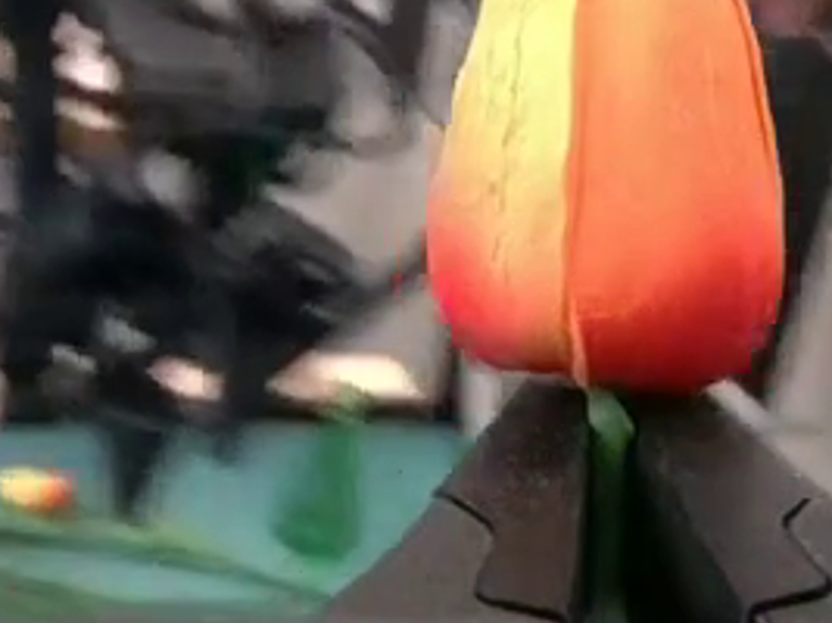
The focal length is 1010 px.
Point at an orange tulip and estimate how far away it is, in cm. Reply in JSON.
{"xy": [602, 210], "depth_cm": 9.3}
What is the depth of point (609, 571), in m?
0.09
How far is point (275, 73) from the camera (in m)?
0.49
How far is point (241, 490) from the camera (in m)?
0.79
